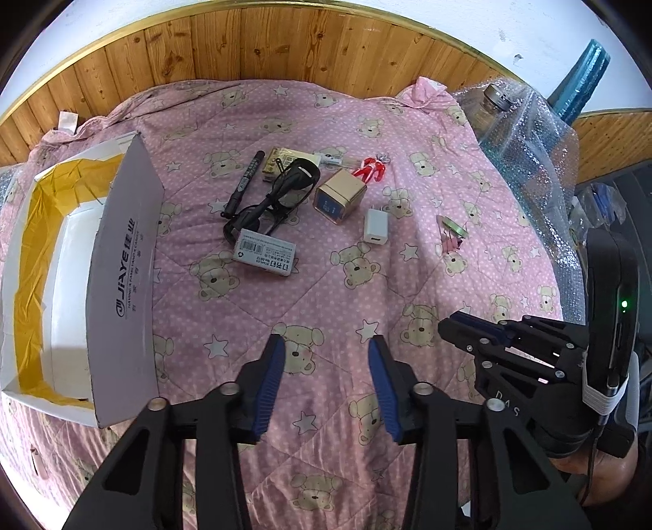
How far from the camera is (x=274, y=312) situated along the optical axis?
280 millimetres

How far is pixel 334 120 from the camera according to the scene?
0.402 metres

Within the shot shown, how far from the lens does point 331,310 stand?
294mm

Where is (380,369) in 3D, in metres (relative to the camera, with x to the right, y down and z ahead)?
(0.023, 0.040, 0.100)

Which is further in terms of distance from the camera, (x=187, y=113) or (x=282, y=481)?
(x=187, y=113)

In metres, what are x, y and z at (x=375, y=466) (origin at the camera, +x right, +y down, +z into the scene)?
(0.060, 0.230, 0.234)

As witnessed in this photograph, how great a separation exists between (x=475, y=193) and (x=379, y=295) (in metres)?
0.327

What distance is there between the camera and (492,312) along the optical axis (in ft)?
1.103

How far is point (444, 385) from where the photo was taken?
0.932 ft

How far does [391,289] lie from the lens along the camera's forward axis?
1.034 feet

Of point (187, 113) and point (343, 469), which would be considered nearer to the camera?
point (343, 469)

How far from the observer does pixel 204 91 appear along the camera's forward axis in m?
0.344

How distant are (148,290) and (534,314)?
62.9cm

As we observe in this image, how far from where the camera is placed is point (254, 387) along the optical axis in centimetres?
8.0

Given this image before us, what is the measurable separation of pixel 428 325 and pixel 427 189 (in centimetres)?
23.7

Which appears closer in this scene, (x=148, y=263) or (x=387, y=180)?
(x=148, y=263)

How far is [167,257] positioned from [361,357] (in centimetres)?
27.0
